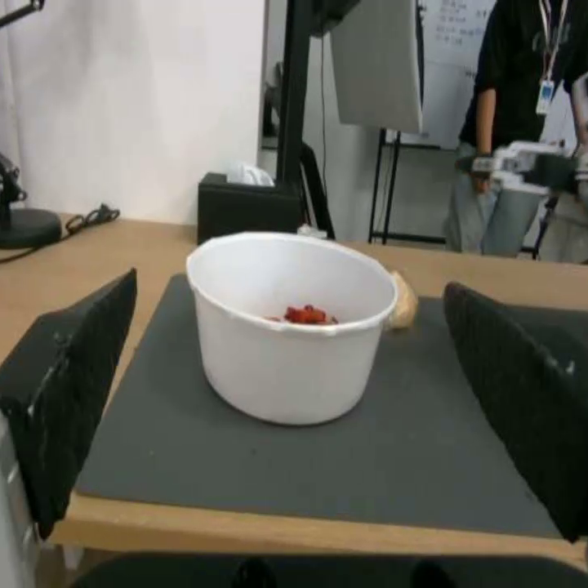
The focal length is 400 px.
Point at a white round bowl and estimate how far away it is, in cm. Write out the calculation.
Pixel: (283, 372)
Opposite edges: (196, 310), (377, 347)
Apparent size = sqrt((377 - 196)^2 + (347 - 310)^2) = 185 px
True size: about 17.9 cm
Depth = focal length * true size / apparent size = 400 * 17.9 / 185 = 38.7 cm
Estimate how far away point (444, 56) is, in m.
2.595
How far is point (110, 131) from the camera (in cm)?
86.2
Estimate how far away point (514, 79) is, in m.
1.884
